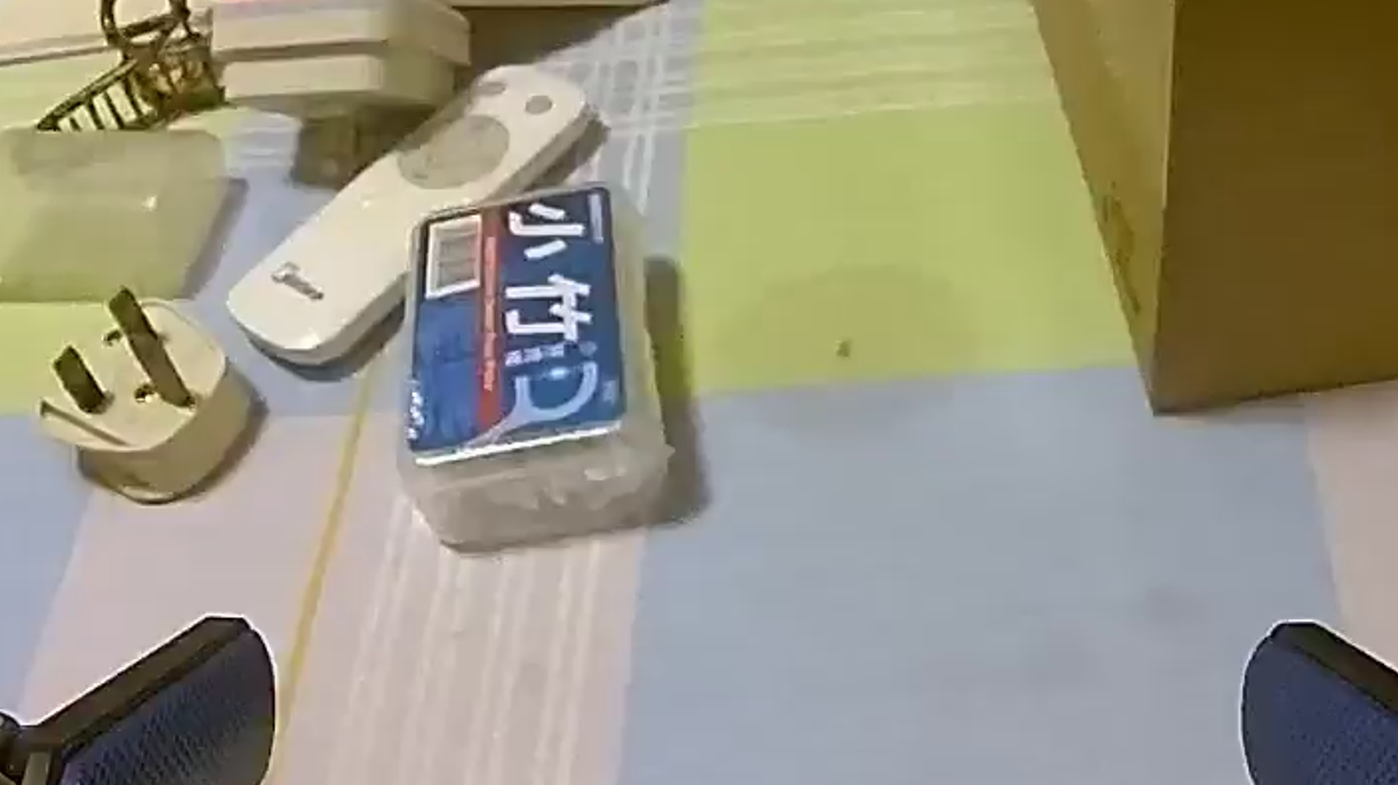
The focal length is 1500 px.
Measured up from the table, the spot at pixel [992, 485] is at 0 centimetres.
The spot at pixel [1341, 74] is 9 centimetres above the table.
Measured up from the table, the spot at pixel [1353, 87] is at 9 centimetres.
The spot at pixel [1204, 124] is 8 centimetres above the table.
